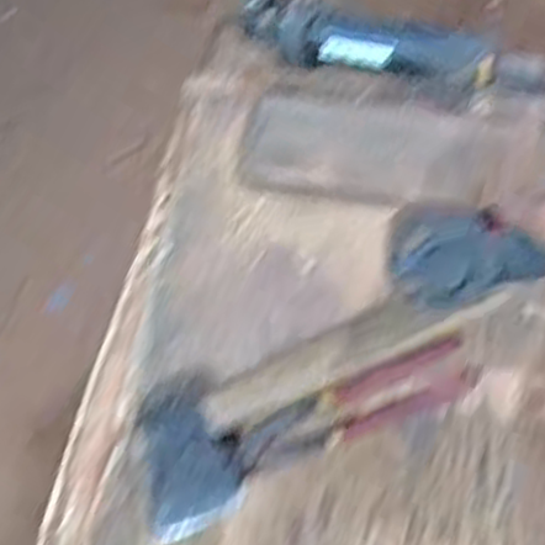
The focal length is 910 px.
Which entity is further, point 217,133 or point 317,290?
point 217,133

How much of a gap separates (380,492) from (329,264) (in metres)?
0.20

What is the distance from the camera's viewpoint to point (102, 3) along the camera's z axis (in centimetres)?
206.9

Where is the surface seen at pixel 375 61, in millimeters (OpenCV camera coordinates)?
(99, -205, 864)

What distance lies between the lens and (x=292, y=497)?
75.7cm

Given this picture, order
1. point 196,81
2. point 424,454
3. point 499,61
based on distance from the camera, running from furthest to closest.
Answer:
point 196,81
point 499,61
point 424,454

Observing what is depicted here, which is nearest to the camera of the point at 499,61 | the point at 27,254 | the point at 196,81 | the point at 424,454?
the point at 424,454

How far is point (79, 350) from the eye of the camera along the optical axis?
179.2cm

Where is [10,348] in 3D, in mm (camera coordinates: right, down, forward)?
(-478, 133, 1786)

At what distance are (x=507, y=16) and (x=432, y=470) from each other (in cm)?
109.1

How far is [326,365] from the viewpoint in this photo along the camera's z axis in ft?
2.51

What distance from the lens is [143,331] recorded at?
0.82 meters

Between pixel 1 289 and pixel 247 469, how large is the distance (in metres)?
1.12

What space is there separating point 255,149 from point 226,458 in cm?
27.7

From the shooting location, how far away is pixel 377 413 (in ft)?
2.50

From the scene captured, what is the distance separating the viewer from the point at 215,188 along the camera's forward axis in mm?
862

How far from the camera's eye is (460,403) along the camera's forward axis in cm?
76.1

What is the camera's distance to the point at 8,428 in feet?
5.85

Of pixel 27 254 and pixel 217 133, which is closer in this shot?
pixel 217 133

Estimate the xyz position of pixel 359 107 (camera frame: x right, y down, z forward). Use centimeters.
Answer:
(8.2, -15.6, 85.1)

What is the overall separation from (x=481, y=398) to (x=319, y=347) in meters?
0.14

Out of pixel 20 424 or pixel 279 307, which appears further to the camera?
pixel 20 424

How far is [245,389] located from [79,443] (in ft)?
0.52
